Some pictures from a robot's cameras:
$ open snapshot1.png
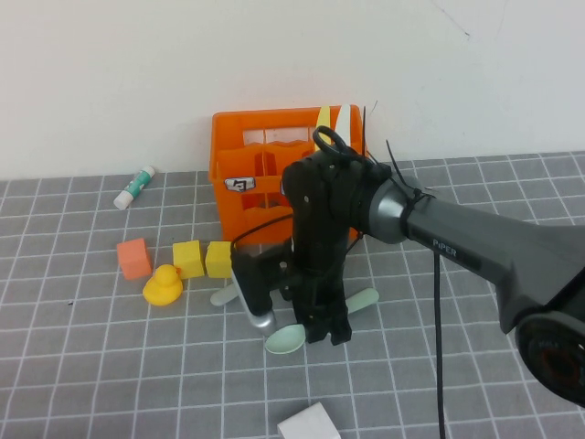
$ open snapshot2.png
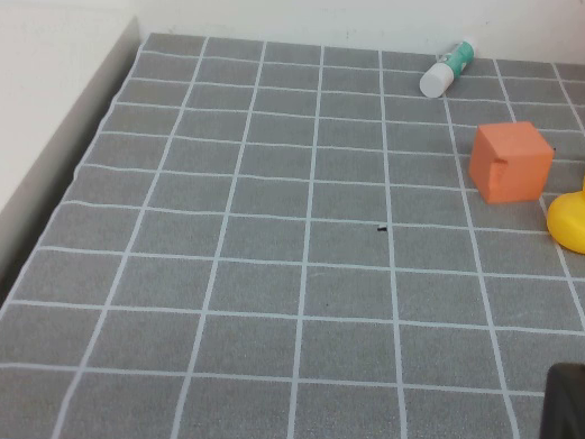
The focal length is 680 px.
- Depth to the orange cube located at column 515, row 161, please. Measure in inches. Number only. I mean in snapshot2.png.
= 17.9
